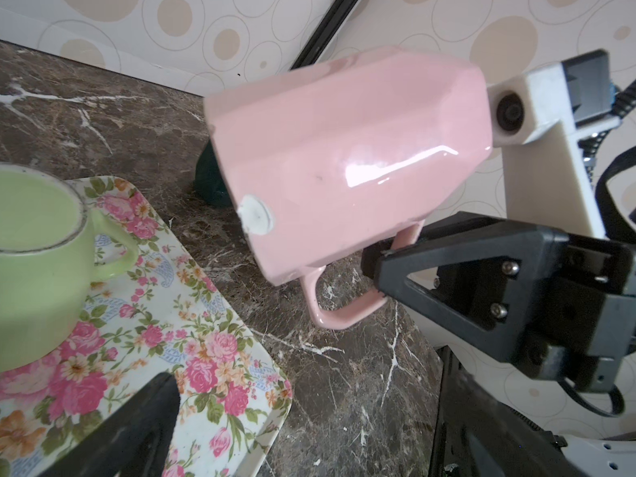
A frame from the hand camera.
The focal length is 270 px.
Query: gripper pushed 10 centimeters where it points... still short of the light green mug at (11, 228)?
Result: No.
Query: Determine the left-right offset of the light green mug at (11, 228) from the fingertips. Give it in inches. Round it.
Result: Left 6 inches.
